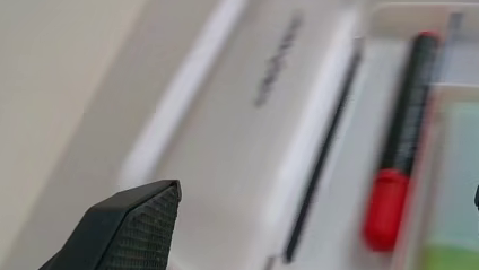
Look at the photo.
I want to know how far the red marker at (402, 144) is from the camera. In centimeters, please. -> Depth: 21.6 cm.
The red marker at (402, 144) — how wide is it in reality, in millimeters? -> My estimate is 16 mm.
